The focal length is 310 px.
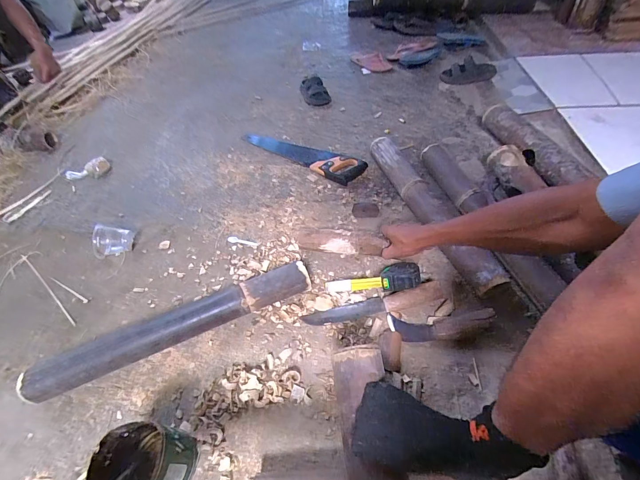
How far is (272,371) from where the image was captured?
57.7cm

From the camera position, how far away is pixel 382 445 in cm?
38.3

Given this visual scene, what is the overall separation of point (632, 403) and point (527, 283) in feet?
1.233

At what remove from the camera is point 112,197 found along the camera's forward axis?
0.910 meters

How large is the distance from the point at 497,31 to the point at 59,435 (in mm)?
1699

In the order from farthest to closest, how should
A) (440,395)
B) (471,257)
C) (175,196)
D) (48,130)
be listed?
(48,130), (175,196), (471,257), (440,395)

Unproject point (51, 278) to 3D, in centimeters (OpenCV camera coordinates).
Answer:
(-65.1, 9.4, 74.3)

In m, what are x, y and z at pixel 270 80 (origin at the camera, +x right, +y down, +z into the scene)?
(-0.205, -0.661, 1.270)

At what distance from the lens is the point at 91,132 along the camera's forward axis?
1129 mm

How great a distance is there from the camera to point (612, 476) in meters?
0.455

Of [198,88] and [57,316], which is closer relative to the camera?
[57,316]

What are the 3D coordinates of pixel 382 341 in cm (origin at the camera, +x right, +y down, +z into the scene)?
(12.3, 19.9, 59.8)

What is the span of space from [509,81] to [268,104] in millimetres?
881

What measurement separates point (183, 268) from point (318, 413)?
1.504 ft

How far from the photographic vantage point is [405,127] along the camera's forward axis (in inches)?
40.50

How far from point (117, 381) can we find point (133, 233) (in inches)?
15.21

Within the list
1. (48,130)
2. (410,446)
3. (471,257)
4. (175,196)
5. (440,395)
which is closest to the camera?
(410,446)

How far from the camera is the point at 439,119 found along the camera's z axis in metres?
1.055

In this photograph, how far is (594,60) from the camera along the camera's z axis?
3.317ft

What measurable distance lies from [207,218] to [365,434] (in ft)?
2.155

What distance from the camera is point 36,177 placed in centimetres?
99.9

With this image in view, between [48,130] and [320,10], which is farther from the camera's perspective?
[320,10]

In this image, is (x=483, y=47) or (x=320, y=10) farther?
(x=320, y=10)
